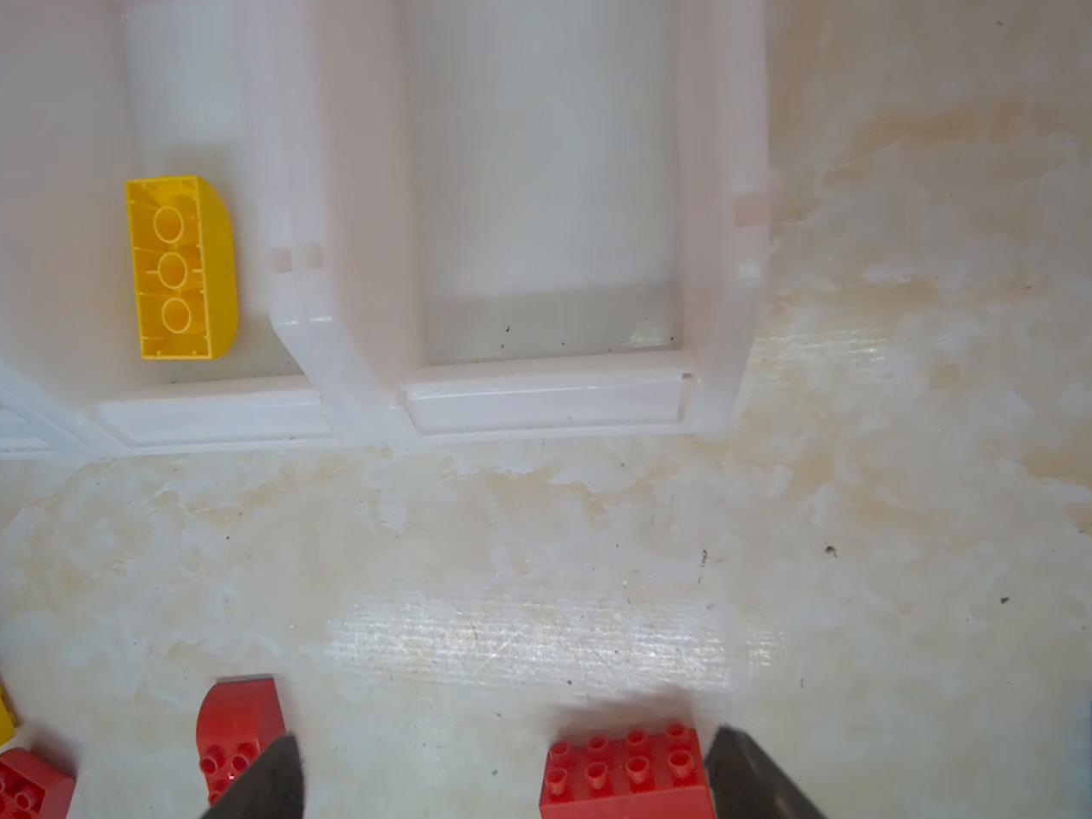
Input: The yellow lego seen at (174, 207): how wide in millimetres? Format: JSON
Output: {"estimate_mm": 39}
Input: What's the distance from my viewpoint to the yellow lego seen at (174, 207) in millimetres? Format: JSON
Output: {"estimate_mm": 222}
